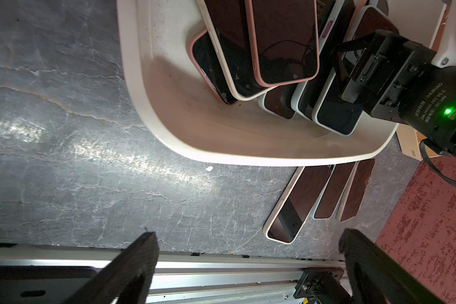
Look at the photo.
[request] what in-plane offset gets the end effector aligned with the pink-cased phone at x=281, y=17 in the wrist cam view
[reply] Move 2.8 cm right and 9.4 cm up.
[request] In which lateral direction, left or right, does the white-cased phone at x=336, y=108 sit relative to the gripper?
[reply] Right, judging by the image.
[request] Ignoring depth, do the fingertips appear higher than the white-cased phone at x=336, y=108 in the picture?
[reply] No.
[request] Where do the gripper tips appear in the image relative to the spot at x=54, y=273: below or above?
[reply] The gripper tips appear above the spot at x=54, y=273 in the image.
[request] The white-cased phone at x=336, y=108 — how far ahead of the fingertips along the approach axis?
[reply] Roughly 17.3 cm ahead of the tips.
